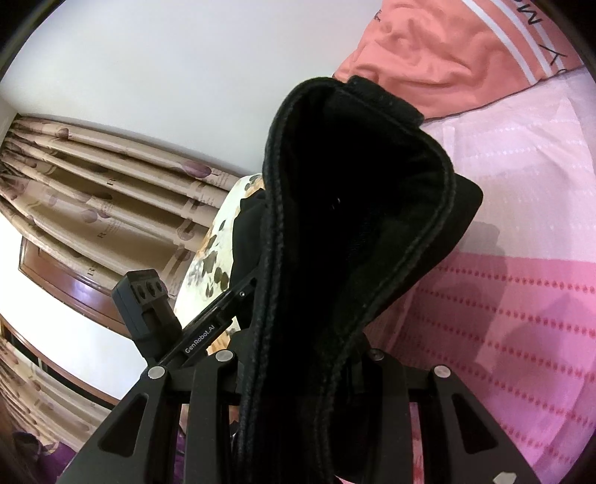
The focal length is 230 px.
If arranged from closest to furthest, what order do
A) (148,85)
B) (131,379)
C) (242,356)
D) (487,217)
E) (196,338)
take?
(242,356)
(487,217)
(196,338)
(148,85)
(131,379)

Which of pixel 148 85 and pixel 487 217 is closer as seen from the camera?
pixel 487 217

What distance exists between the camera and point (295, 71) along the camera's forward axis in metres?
0.356

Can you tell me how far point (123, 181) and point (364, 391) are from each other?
3.782ft

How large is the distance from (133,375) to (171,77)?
1.425 m

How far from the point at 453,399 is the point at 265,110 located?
2.127 feet

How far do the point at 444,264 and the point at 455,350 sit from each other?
6.5 cm

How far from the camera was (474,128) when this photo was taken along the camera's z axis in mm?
135

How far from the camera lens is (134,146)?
79.5cm

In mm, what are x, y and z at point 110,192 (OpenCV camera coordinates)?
(-866, -278, 780)

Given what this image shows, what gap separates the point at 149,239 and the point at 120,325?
53.3cm

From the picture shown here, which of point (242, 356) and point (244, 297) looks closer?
point (242, 356)

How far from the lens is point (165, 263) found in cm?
92.6

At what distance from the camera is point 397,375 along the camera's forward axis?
65mm

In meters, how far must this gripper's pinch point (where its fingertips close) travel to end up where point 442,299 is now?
0.106

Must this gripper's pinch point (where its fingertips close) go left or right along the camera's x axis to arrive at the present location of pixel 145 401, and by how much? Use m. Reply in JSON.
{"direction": "left", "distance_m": 0.052}

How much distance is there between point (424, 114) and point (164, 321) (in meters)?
0.354

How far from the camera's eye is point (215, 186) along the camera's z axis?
964 mm

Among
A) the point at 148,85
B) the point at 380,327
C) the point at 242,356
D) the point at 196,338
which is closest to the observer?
the point at 242,356

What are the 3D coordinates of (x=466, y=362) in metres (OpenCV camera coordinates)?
(0.108, 0.069, 0.101)

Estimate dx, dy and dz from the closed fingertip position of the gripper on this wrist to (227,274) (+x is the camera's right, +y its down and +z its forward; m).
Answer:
(-0.182, 0.024, 0.459)

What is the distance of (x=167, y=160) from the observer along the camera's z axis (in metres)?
0.857

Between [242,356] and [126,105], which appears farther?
[126,105]

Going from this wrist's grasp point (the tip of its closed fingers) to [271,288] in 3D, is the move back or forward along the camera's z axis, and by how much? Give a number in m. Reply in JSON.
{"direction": "back", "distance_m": 0.070}

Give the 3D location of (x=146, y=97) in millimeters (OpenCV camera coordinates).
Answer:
(-499, -516, 509)

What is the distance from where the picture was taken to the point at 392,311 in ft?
0.596

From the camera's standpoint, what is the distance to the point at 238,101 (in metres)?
0.502
